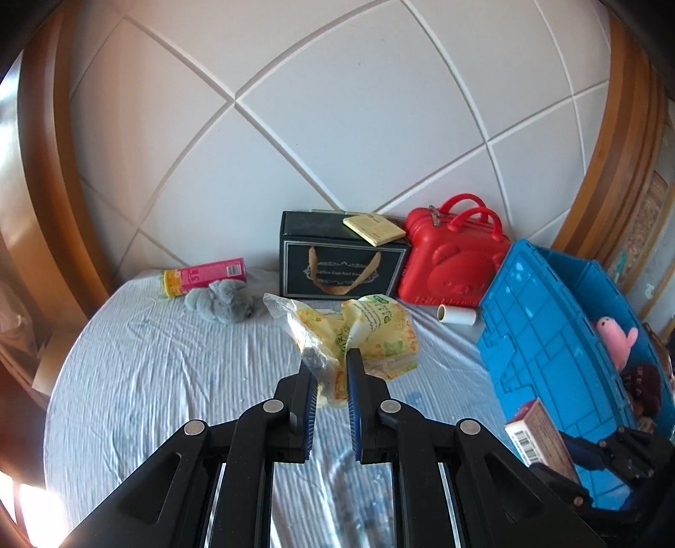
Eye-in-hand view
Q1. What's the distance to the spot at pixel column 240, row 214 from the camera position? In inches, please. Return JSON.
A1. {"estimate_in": 23.7}

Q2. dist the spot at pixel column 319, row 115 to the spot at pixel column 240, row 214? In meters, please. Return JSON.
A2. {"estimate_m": 0.304}

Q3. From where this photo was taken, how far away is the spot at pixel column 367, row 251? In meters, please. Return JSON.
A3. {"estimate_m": 0.552}

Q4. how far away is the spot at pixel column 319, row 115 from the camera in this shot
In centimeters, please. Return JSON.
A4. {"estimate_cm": 46.1}

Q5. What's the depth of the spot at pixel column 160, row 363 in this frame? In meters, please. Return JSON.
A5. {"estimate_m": 0.452}

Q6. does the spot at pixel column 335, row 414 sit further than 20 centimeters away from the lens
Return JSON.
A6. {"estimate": true}

